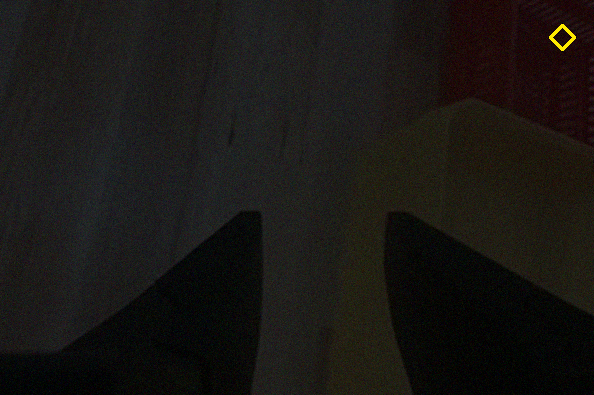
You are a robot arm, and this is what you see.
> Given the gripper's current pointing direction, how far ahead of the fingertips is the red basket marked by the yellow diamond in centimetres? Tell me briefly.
28.5 cm from the fingertips.
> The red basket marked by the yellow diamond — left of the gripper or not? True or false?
false
